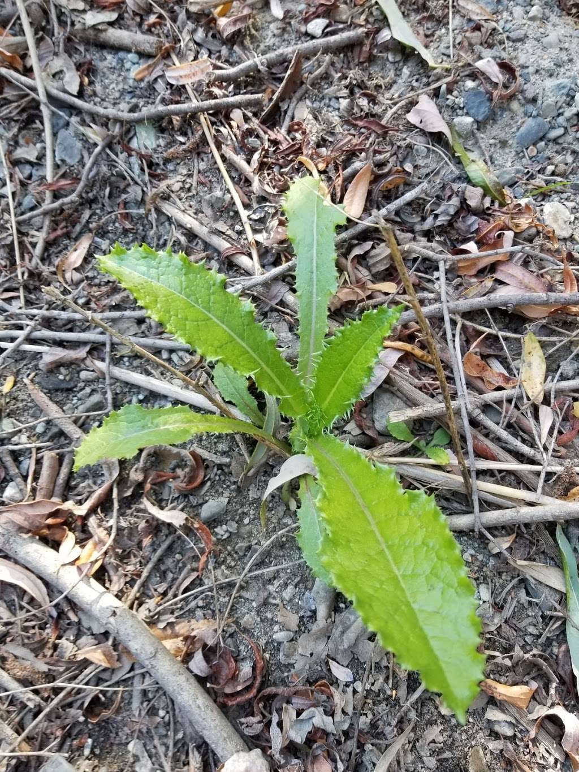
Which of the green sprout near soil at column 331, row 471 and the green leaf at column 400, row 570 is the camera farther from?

green sprout near soil

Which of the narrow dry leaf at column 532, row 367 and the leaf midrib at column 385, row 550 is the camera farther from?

narrow dry leaf

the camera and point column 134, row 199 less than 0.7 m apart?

Yes.

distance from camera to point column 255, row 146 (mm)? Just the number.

372

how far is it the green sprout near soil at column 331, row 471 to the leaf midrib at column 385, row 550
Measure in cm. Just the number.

4.4

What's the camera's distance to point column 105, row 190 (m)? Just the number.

0.373

